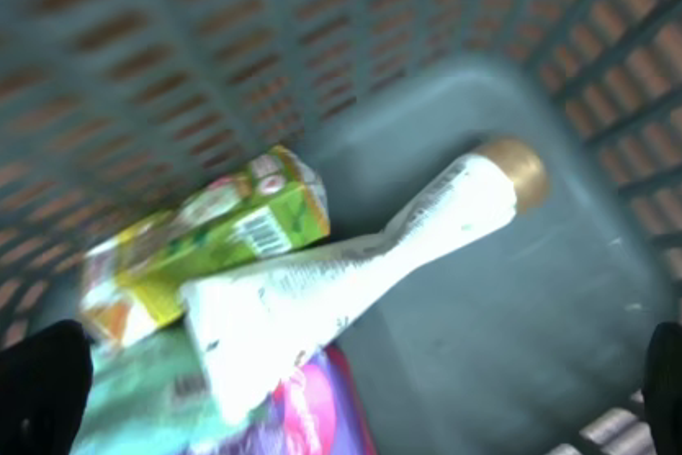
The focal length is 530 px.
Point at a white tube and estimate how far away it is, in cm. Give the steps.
Location: (270, 310)
Opposite edges: (201, 356), (544, 197)
Apparent span = √((544 - 201)² + (356 - 197)²) = 378 px
Actual span ≈ 20.7 cm
Distance = focal length × actual span / apparent span = 530 × 20.7 / 378 = 29.0 cm
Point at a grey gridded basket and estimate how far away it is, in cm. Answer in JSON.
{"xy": [115, 23], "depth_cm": 16.2}
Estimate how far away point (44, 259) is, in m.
0.277
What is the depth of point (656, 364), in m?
0.086
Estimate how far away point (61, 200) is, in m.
0.237
